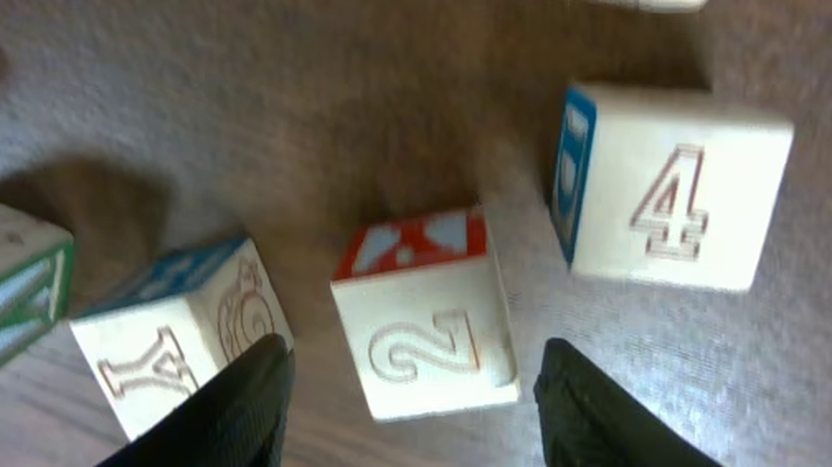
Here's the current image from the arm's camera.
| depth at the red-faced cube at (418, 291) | 9.9 cm |
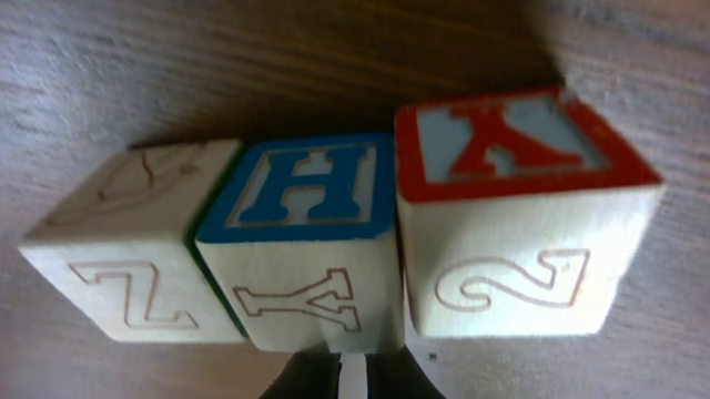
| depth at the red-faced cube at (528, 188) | 4.4 cm |
